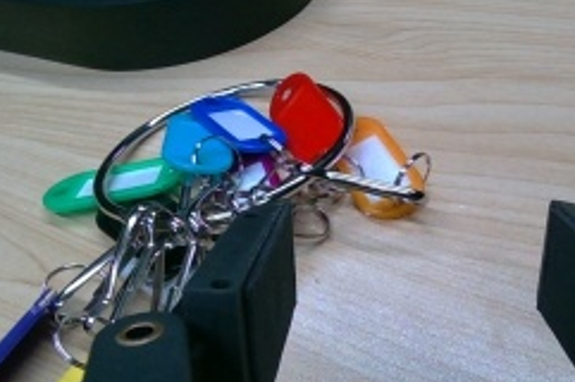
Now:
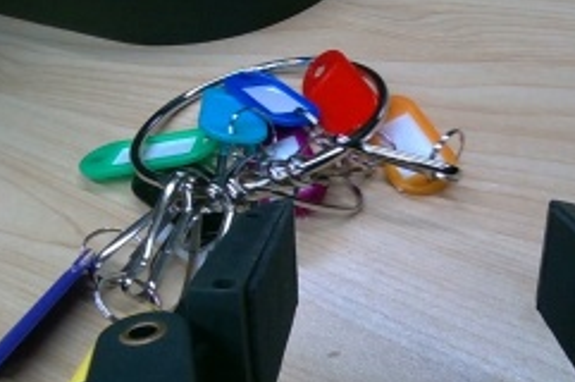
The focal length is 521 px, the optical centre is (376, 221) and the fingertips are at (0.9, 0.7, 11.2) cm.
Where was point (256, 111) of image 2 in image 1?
[221, 138]
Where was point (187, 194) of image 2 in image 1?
[149, 229]
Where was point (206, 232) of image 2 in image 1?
[170, 266]
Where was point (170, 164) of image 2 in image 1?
[134, 196]
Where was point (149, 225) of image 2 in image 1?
[111, 261]
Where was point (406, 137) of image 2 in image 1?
[373, 159]
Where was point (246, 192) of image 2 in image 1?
[209, 225]
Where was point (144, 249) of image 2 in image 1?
[107, 286]
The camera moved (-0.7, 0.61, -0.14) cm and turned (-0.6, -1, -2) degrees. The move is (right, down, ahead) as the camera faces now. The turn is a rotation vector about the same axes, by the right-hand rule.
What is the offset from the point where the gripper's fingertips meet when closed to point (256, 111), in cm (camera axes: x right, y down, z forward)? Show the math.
In image 1: (221, 138)
Lens distortion: small
With the camera's turn undone = (221, 138) rotated by (0.6, 1, 2) degrees = (234, 128)
Disparity in x = 234 − 256 = -22 px
Pixels from centre = 234 − 376 = -142 px
Depth = (focal length × move right − pixels from centre × move ahead) ÷ disparity = (521 × (-0.7) − (-142) × (-0.14)) ÷ (-22) = (-364.7 − 19.88) ÷ (-22) = -384.58 ÷ (-22) = 17.5 cm
Right of the camera = (x − centre x) × depth ÷ focal length = (256 − 376) × 17.5 ÷ 521 = -4.0 cm
Down from the camera = (y − centre y) × depth ÷ focal length = (111 − 221) × 17.5 ÷ 521 = -3.7 cm
From the fingertips = (right, down, depth) − fingertips = (-4.0, -3.7, 17.5) − (0.9, 0.7, 11.2) = (-4.9, -4.4, 6.3) cm
Between the fingers? no
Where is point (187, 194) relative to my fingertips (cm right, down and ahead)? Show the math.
In image 1: (149, 229)
Lens distortion: small
With the camera's turn undone = (149, 229) rotated by (0.6, 1, 2) degrees = (160, 216)
Disparity in x = 160 − 187 = -27 px
Pixels from centre = 160 − 376 = -216 px
Depth = (focal length × move right − pixels from centre × move ahead) ÷ disparity = (521 × (-0.7) − (-216) × (-0.14)) ÷ (-27) = (-364.7 − 30.24) ÷ (-27) = -394.94 ÷ (-27) = 14.6 cm
Right of the camera = (x − centre x) × depth ÷ focal length = (187 − 376) × 14.6 ÷ 521 = -5.3 cm
Down from the camera = (y − centre y) × depth ÷ focal length = (194 − 221) × 14.6 ÷ 521 = -0.8 cm
From the fingertips = (right, down, depth) − fingertips = (-5.3, -0.8, 14.6) − (0.9, 0.7, 11.2) = (-6.2, -1.5, 3.4) cm
Between the fingers? no
